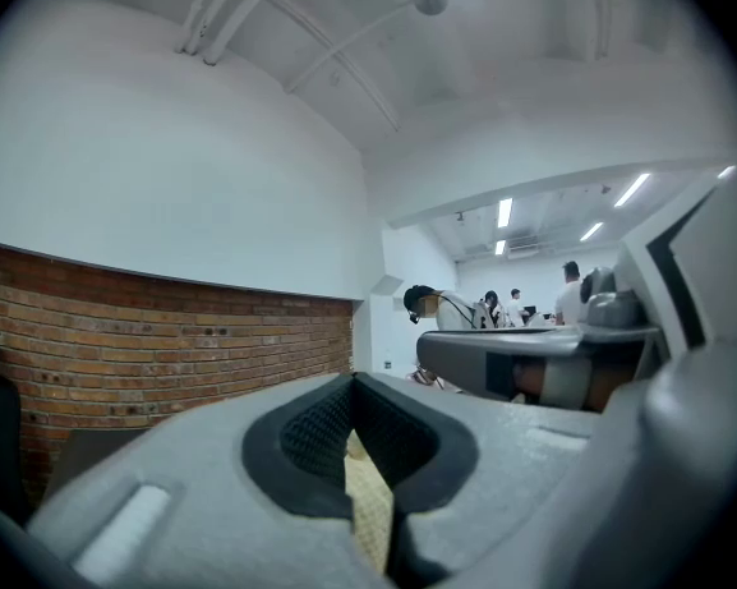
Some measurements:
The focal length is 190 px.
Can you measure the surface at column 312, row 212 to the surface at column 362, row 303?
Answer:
~0.85 meters
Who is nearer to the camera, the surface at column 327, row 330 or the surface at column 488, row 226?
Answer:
The surface at column 327, row 330
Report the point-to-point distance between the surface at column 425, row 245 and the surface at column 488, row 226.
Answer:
~2.00 meters
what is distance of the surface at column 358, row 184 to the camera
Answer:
~1.74 meters
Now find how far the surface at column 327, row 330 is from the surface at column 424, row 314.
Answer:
~0.73 meters
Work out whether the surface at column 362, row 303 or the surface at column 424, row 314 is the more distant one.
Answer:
The surface at column 362, row 303
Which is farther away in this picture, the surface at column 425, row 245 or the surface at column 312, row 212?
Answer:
The surface at column 425, row 245
